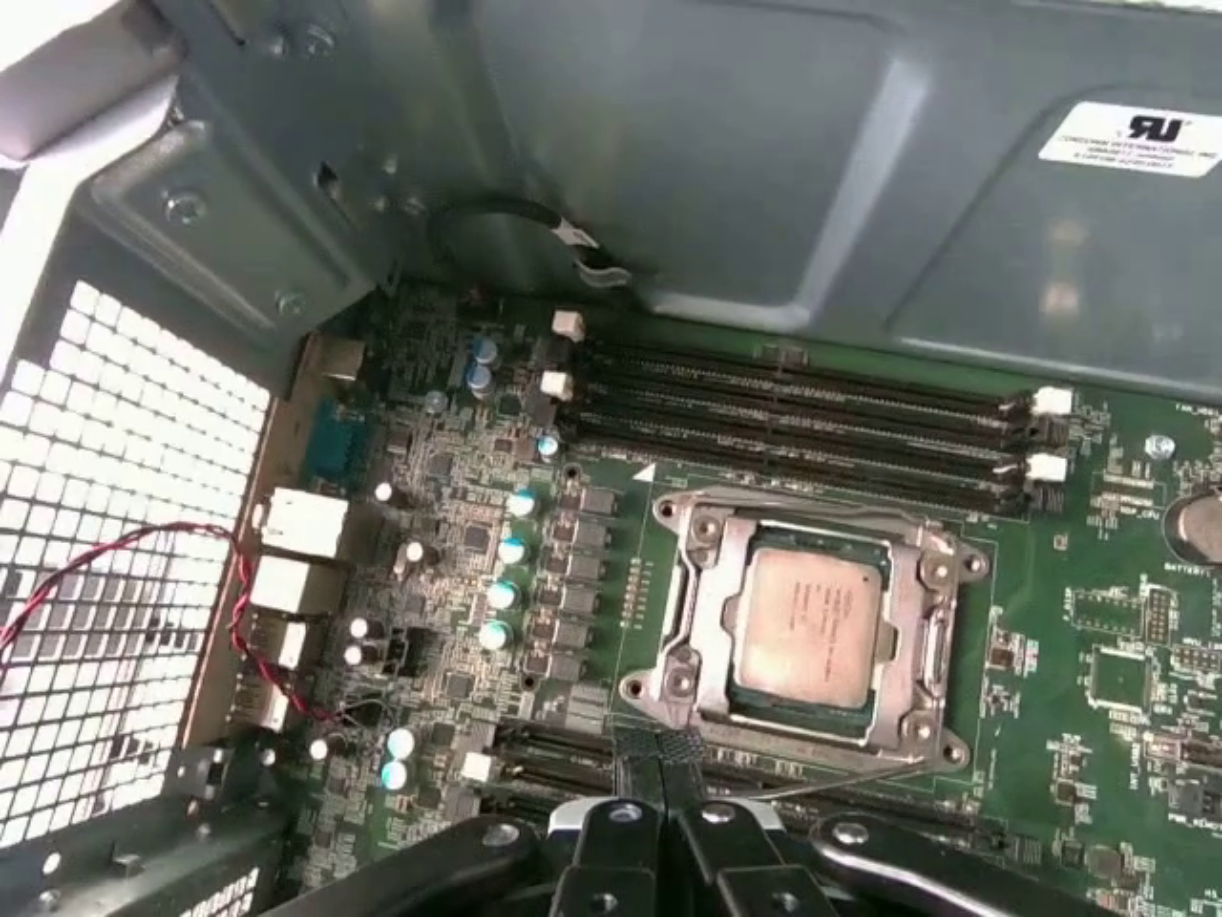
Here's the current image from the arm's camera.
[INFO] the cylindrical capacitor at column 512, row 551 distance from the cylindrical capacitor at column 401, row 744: 65 mm
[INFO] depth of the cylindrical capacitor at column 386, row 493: 234 mm
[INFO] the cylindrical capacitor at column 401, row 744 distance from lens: 222 mm
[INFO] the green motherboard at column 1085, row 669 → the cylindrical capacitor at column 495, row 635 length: 175 mm
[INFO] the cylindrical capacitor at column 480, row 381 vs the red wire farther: the cylindrical capacitor
